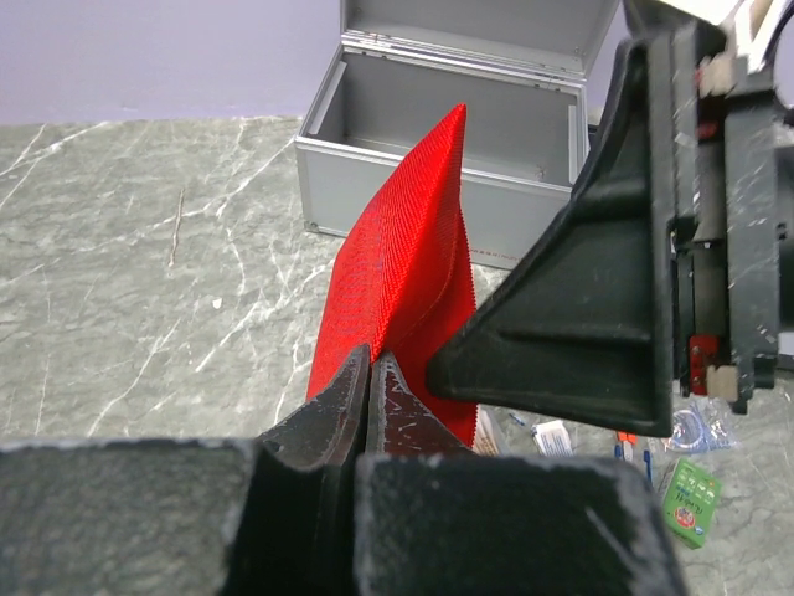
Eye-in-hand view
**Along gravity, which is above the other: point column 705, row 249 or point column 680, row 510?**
Point column 705, row 249.

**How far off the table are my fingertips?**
Around 10.2 inches.

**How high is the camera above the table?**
Around 15.6 inches.

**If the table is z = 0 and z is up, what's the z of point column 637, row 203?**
Around 12.1 inches.

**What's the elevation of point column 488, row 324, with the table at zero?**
Around 10.3 inches.

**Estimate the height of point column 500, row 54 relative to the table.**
Around 4.7 inches.

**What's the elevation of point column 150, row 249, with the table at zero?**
Around 0.0 inches.

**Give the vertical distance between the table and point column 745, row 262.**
Around 12.0 inches.

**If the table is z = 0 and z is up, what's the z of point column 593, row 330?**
Around 11.1 inches.

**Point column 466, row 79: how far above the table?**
Around 4.0 inches.

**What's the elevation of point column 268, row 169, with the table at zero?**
Around 0.0 inches.

